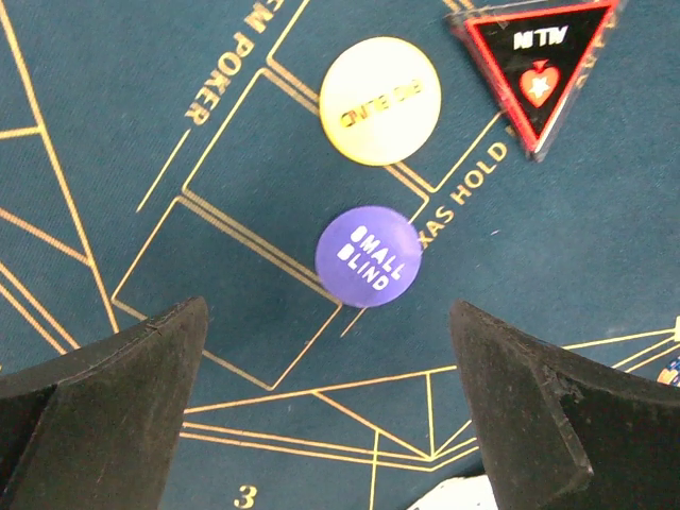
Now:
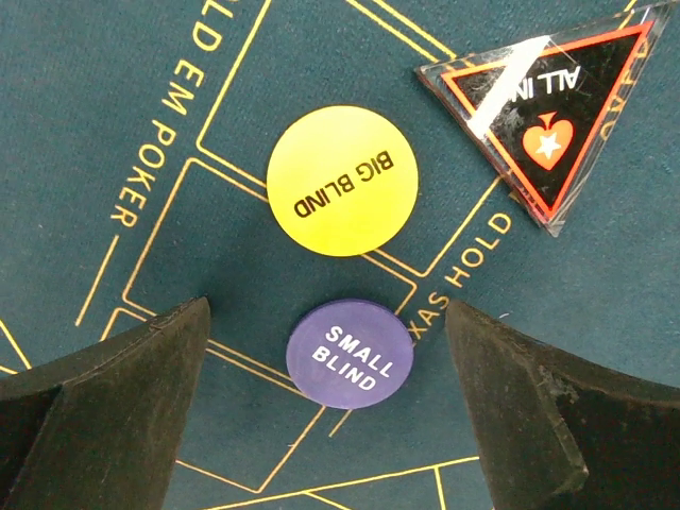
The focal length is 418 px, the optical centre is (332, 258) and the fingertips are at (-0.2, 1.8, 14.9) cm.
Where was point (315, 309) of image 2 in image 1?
[345, 212]
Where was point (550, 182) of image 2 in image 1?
[539, 117]
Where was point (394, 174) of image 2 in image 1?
[421, 98]
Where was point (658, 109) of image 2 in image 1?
[618, 71]
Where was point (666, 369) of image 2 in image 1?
[617, 293]
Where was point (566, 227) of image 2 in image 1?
[547, 160]
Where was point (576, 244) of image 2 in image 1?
[554, 176]
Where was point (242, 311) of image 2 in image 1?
[284, 209]
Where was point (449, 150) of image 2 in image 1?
[465, 85]
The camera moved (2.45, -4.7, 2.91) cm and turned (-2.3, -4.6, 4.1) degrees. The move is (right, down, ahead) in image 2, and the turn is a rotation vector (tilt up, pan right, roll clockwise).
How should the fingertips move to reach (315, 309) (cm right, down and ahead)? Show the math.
Same point in image 1: (345, 212)
Lens distortion: small
Without the rotation = (345, 212) rotated by (2.3, 4.6, -4.1) degrees = (375, 193)
Disparity in y = 193 − 309 = -116 px
Pixels from centre = 193 − 258 = -65 px
Depth = (focal length × move down − pixels from centre × move ahead) ÷ disparity = (418 × (-4.7) − (-65) × 2.91) ÷ (-116) = (-1964.6 − (-189.15)) ÷ (-116) = -1775.45 ÷ (-116) = 15.3 cm
Right of the camera = (x − centre x) × depth ÷ focal length = (315 − 332) × 15.3 ÷ 418 = -0.6 cm
Down from the camera = (y − centre y) × depth ÷ focal length = (309 − 258) × 15.3 ÷ 418 = 1.9 cm
Offset = (right, down, depth) − fingertips = (-0.6, 1.9, 15.3) − (-0.2, 1.8, 14.9) = (-0.4, 0.1, 0.4) cm
Between the fingers? yes
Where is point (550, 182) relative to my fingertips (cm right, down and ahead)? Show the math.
Same point in image 1: (539, 117)
Lens distortion: small
Without the rotation = (539, 117) rotated by (2.3, 4.6, -4.1) degrees = (574, 75)
Disparity in y = 75 − 182 = -107 px
Pixels from centre = 75 − 258 = -183 px
Depth = (focal length × move down − pixels from centre × move ahead) ÷ disparity = (418 × (-4.7) − (-183) × 2.91) ÷ (-107) = (-1964.6 − (-532.53)) ÷ (-107) = -1432.07 ÷ (-107) = 13.4 cm
Right of the camera = (x − centre x) × depth ÷ focal length = (550 − 332) × 13.4 ÷ 418 = 7.0 cm
Down from the camera = (y − centre y) × depth ÷ focal length = (182 − 258) × 13.4 ÷ 418 = -2.4 cm
Offset = (right, down, depth) − fingertips = (7.0, -2.4, 13.4) − (-0.2, 1.8, 14.9) = (7.2, -4.2, -1.5) cm
Between the fingers? no
